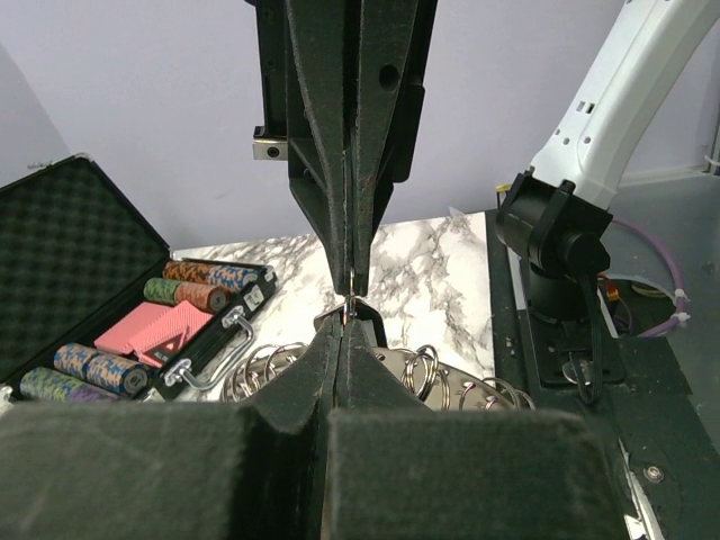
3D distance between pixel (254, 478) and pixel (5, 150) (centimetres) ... 88.5
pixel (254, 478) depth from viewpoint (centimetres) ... 4.3
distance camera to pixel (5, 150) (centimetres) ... 69.3
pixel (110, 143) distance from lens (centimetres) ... 78.2
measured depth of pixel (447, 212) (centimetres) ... 75.0
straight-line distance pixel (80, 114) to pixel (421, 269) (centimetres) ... 65.2
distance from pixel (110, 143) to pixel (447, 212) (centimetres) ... 61.0
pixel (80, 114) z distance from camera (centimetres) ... 75.8
